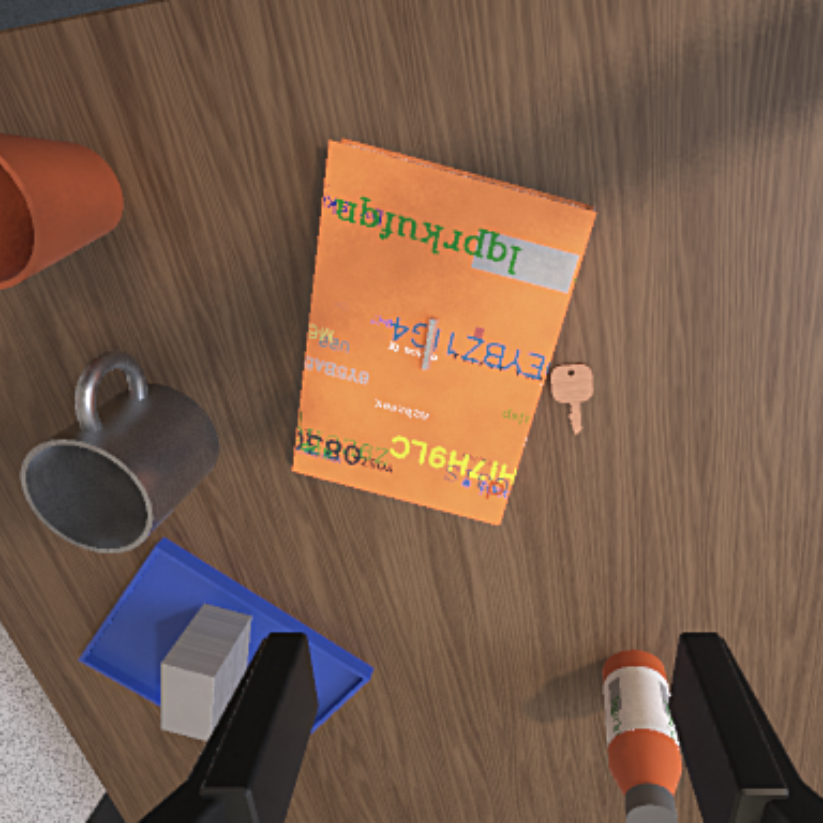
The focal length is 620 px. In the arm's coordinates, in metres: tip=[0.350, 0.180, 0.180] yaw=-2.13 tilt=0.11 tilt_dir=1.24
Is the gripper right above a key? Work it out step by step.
Key: at (573, 388)
Going straight down, the gripper lands at: (540, 292)
Gap right in the picture ≈ 0.020 m
Gap up in the picture ≈ -0.063 m
Picture right, in the arm's axes = (cos(yaw), sin(yaw)) = (cos(-2.13), sin(-2.13)) = (-0.531, -0.848)
Picture up, in the arm's axes = (-sin(yaw), cos(yaw)) = (0.848, -0.531)
Move = gap right × picture right + gap up × picture up = 0.020 × (-0.531, -0.848) + (-0.063) × (0.848, -0.531) = (-0.064, 0.016) m
New position = tip + move = (0.350, 0.180) + (-0.064, 0.016) = (0.286, 0.196) m
Length of the move = √((-0.064)² + 0.016²) = 0.066 m
Lined up (within 0.02 m)? 0.066 ≥ 0.02, so no
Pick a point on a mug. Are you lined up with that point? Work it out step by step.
Mug: at (133, 438)
Going straight down, the gripper lands at: (540, 292)
Gap right in the picture ≈ -0.226 m
Gap up in the picture ≈ -0.080 m
Picture right, in the arm's axes = (cos(yaw), sin(yaw)) = (cos(-2.13), sin(-2.13)) = (-0.531, -0.848)
Picture up, in the arm's axes = (-sin(yaw), cos(yaw)) = (0.848, -0.531)
Move = gap right × picture right + gap up × picture up = -0.226 × (-0.531, -0.848) + (-0.080) × (0.848, -0.531) = (0.052, 0.234) m
New position = tip + move = (0.350, 0.180) + (0.052, 0.234) = (0.402, 0.414) m
Length of the move = √(0.052² + 0.234²) = 0.240 m
Lined up (within 0.02 m)? 0.240 ≥ 0.02, so no
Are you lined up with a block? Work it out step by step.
Block: at (204, 671)
Going straight down, the gripper lands at: (540, 292)
Gap right in the picture ≈ -0.222 m
Gap up in the picture ≈ -0.263 m
Picture right, in the arm's axes = (cos(yaw), sin(yaw)) = (cos(-2.13), sin(-2.13)) = (-0.531, -0.848)
Picture up, in the arm's axes = (-sin(yaw), cos(yaw)) = (0.848, -0.531)
Move = gap right × picture right + gap up × picture up = -0.222 × (-0.531, -0.848) + (-0.263) × (0.848, -0.531) = (-0.105, 0.328) m
New position = tip + move = (0.350, 0.180) + (-0.105, 0.328) = (0.245, 0.508) m
Length of the move = √((-0.105)² + 0.328²) = 0.344 m
Lined up (within 0.02 m)? 0.344 ≥ 0.02, so no
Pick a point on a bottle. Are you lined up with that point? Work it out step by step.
Bottle: at (641, 736)
Going straight down, the gripper lands at: (540, 292)
Gap right in the picture ≈ 0.075 m
Gap up in the picture ≈ -0.272 m
Picture right, in the arm's axes = (cos(yaw), sin(yaw)) = (cos(-2.13), sin(-2.13)) = (-0.531, -0.848)
Picture up, in the arm's axes = (-sin(yaw), cos(yaw)) = (0.848, -0.531)
Move = gap right × picture right + gap up × picture up = 0.075 × (-0.531, -0.848) + (-0.272) × (0.848, -0.531) = (-0.270, 0.081) m
New position = tip + move = (0.350, 0.180) + (-0.270, 0.081) = (0.080, 0.261) m
Length of the move = √((-0.270)² + 0.081²) = 0.282 m
Lined up (within 0.02 m)? 0.282 ≥ 0.02, so no
